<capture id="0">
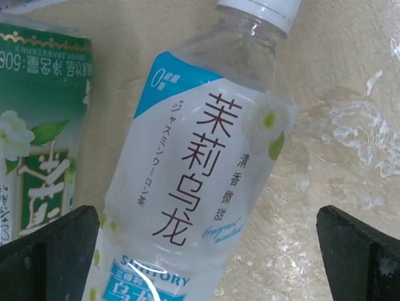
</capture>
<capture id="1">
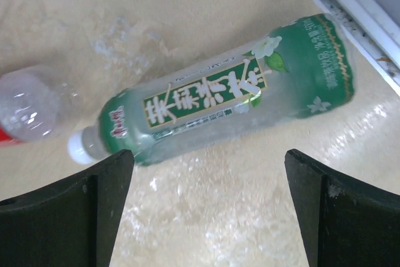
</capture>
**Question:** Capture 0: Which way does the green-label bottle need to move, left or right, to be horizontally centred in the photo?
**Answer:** right

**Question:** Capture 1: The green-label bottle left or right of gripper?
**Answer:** right

